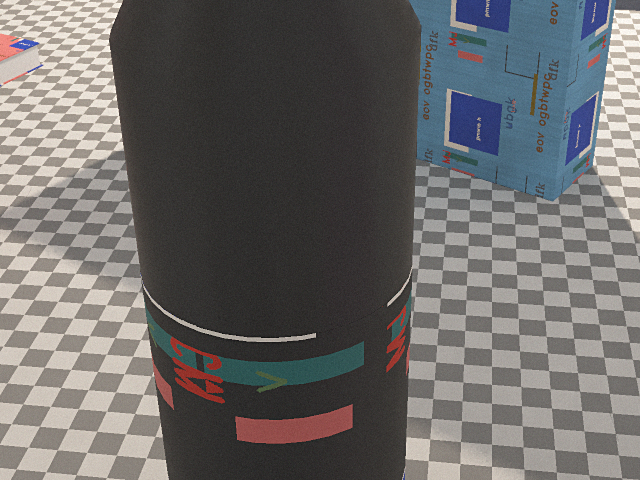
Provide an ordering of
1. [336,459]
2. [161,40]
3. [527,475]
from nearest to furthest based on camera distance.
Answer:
[161,40] < [336,459] < [527,475]

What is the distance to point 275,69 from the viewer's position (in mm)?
250

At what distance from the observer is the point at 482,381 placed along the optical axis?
0.51 m

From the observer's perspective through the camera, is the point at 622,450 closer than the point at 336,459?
No

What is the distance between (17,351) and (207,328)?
27.8 centimetres

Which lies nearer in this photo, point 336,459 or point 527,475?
point 336,459

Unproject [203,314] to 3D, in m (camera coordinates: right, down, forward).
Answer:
(-0.034, 0.022, 0.292)

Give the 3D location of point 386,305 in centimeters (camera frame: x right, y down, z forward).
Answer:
(2.0, 2.0, 30.5)

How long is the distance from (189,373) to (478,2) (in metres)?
0.40

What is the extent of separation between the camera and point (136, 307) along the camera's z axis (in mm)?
570

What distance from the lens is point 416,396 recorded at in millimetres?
502

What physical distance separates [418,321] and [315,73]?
319 millimetres

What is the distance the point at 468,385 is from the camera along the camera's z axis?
0.51m

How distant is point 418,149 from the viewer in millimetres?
711

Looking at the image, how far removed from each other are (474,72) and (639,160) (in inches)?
5.73

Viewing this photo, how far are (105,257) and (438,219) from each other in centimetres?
21.0

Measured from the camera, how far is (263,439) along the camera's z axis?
1.024ft

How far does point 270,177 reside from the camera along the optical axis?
10.36 inches

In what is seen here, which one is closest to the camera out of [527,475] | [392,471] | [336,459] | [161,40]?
[161,40]

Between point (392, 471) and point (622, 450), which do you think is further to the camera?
point (622, 450)

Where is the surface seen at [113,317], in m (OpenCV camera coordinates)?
(-0.115, 0.043, 0.563)

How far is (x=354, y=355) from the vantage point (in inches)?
11.95

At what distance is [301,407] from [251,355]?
0.03 metres
